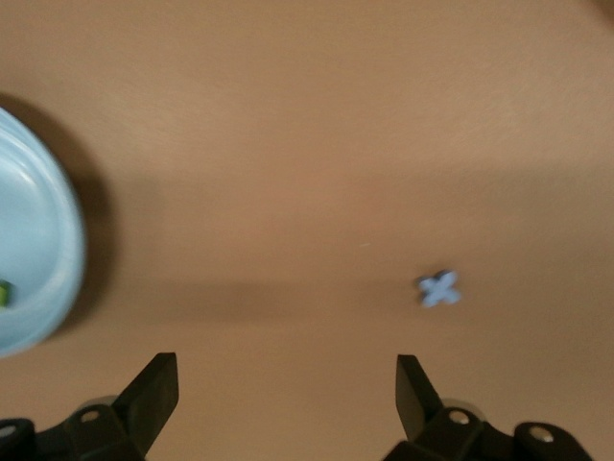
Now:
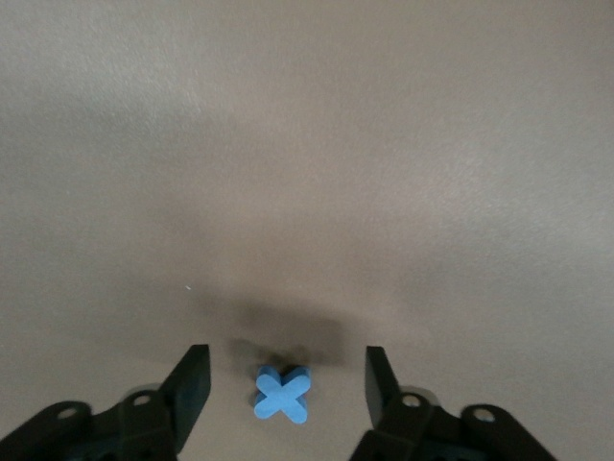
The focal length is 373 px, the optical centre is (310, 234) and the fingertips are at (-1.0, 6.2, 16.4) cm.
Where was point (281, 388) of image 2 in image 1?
[437, 284]
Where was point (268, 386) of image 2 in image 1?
[427, 287]
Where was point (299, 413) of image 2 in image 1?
[454, 295]
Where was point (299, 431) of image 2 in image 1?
[458, 307]
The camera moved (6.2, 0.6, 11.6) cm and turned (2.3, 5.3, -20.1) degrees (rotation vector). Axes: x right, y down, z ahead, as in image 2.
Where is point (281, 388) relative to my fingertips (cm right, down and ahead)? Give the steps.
In image 1: (437, 284)
Lens distortion: small
Corrected for the turn = (437, 284) rotated by (-2.3, -5.3, 20.1) degrees = (374, 332)
Parallax in x = 374 - 281 = 93 px
Pixels from centre = 374 - 310 = 64 px
Depth = (focal length * move right - pixels from centre * move ahead) / parallax = (373 * 6.2 - 64 * 11.6) / 93 = (2312.6 - 742.4) / 93 = 1570.2 / 93 = 16.9 cm
Right of the camera = (x - centre x) * depth / focal length = (281 - 310) * 16.9 / 373 = -1.3 cm
Down from the camera = (y - centre y) * depth / focal length = (388 - 234) * 16.9 / 373 = 7.0 cm
Offset = (right, down, depth) - fingertips = (-1.3, 7.0, 16.9) - (-1.0, 6.2, 16.4) = (-0.3, 0.8, 0.5) cm
Would the fingertips close on that exact spot? yes
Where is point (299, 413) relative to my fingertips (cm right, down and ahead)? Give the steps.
In image 1: (454, 295)
Lens distortion: small
Corrected for the turn = (454, 295) rotated by (-2.3, -5.3, 20.1) degrees = (386, 348)
Parallax in x = 386 - 299 = 87 px
Pixels from centre = 386 - 310 = 76 px
Depth = (focal length * move right - pixels from centre * move ahead) / parallax = (373 * 6.2 - 76 * 11.6) / 87 = (2312.6 - 881.6) / 87 = 1431 / 87 = 16.4 cm
Right of the camera = (x - centre x) * depth / focal length = (299 - 310) * 16.4 / 373 = -0.5 cm
Down from the camera = (y - centre y) * depth / focal length = (413 - 234) * 16.4 / 373 = 7.9 cm
Offset = (right, down, depth) - fingertips = (-0.5, 7.9, 16.4) - (-1.0, 6.2, 16.4) = (0.5, 1.7, 0.0) cm
Would the fingertips close on that exact spot? maybe
